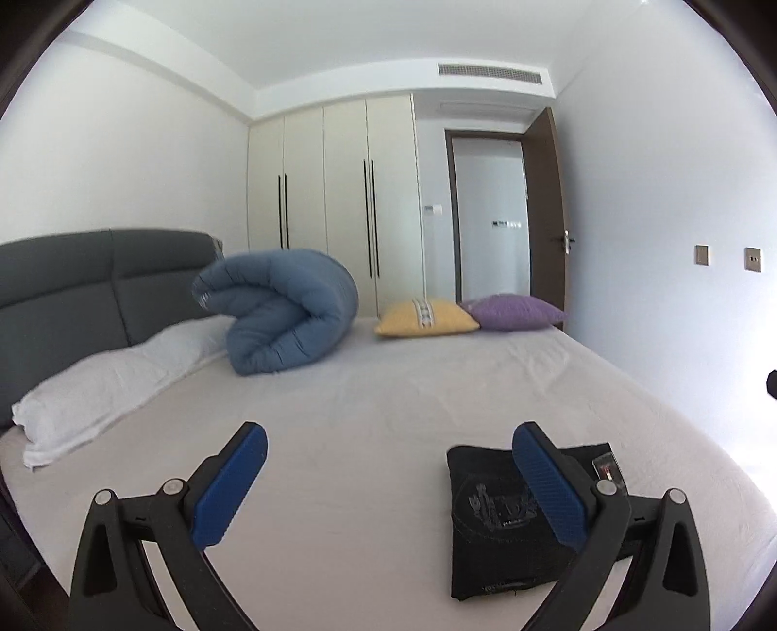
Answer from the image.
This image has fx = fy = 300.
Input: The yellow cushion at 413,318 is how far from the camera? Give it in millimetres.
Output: 1153 mm
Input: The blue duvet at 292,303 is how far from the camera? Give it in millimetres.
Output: 934 mm
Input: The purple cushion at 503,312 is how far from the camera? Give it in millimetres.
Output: 1090 mm
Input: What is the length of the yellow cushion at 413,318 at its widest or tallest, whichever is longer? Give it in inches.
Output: 14.0 in
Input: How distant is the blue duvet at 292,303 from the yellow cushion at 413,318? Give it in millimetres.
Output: 470 mm
